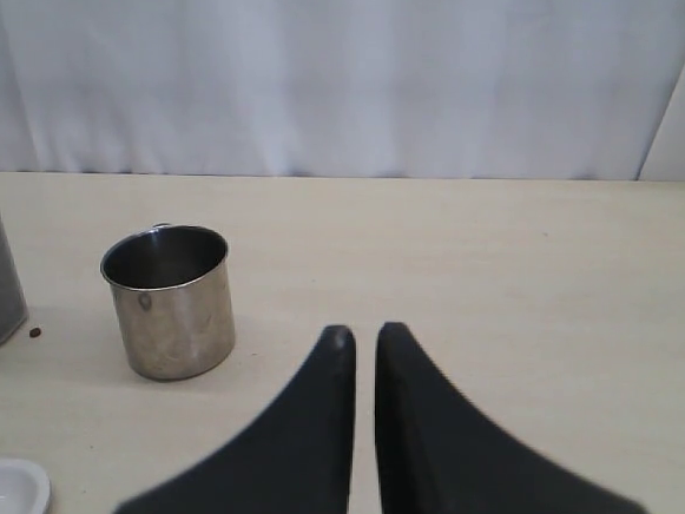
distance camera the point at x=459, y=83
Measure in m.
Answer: 0.631
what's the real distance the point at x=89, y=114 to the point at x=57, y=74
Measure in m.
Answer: 0.053
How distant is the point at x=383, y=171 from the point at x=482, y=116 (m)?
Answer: 0.131
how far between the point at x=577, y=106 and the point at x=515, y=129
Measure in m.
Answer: 0.068
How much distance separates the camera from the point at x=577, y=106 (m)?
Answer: 0.641
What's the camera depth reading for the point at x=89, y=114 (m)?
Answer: 0.676
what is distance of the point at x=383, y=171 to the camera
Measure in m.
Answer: 0.699
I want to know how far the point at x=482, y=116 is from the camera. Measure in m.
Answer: 0.652
